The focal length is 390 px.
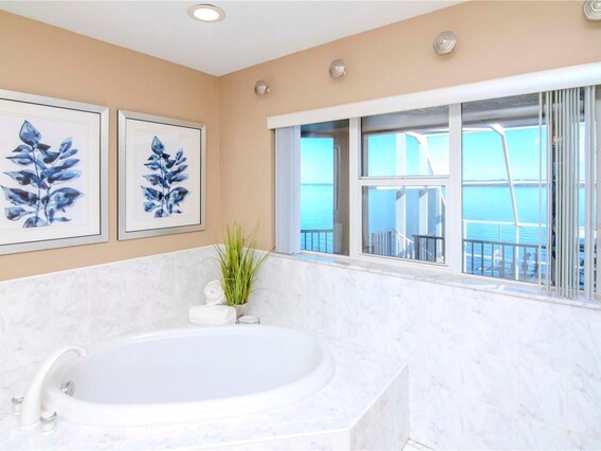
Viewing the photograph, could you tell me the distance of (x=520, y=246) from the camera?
2112 mm

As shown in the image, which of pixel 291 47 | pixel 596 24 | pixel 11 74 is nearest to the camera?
pixel 596 24

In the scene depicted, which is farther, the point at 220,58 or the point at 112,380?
the point at 220,58

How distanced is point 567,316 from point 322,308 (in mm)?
1404

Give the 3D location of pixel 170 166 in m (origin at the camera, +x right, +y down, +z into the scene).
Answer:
(-1.00, -0.45, 2.93)

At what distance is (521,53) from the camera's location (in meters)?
1.95

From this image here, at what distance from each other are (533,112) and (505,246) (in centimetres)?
71

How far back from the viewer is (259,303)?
3.08 metres

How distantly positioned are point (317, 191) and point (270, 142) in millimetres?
535

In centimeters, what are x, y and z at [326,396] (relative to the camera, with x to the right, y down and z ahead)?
(13, 85, 193)

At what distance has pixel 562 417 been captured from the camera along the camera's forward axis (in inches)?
73.9

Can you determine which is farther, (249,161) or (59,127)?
(249,161)

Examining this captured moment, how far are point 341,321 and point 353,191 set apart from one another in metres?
0.90

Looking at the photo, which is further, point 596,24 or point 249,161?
point 249,161

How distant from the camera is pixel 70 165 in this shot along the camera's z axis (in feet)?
7.67

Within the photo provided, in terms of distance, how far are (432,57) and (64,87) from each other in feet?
7.22

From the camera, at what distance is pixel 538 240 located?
1989 mm

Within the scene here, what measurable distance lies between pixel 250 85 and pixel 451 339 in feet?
7.66

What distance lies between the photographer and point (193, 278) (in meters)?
3.12

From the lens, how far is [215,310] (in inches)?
111

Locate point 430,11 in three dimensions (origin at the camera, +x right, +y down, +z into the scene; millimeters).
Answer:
(725, -1202, 2188)

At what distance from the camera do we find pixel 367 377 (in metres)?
2.14

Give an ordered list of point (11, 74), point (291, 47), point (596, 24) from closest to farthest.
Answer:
point (596, 24) < point (11, 74) < point (291, 47)
